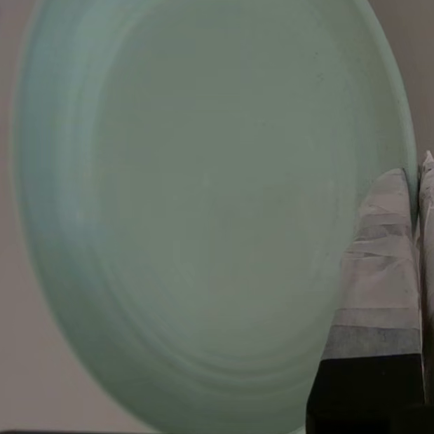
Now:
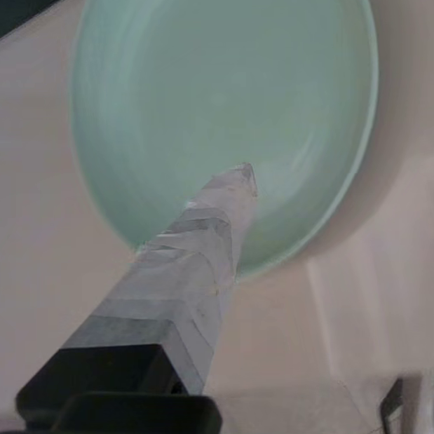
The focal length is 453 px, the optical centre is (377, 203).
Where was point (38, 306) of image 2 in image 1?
[10, 347]
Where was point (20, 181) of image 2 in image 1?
out of view
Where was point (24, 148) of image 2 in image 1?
out of view
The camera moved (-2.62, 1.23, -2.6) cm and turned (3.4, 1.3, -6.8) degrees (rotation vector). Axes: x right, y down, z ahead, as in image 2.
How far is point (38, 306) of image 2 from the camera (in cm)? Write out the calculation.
Same point in image 1: (10, 347)
Lens distortion: small
Without the rotation = (10, 347) rotated by (-3.4, -1.3, 6.8) degrees = (-31, 333)
Parallax in x = -31 - 38 = -69 px
Pixels from centre = -31 - 377 = -408 px
Depth = (focal length × move right - pixels from centre × move ahead) / parallax = (453 × (-2.62) - (-408) × (-2.6)) / (-69) = (-1186.86 - 1060.8) / (-69) = -2247.66 / (-69) = 32.6 cm
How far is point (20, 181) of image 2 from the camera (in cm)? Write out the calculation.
Same point in image 1: out of view, so can't triangulate
Depth ≈ 32.9 cm
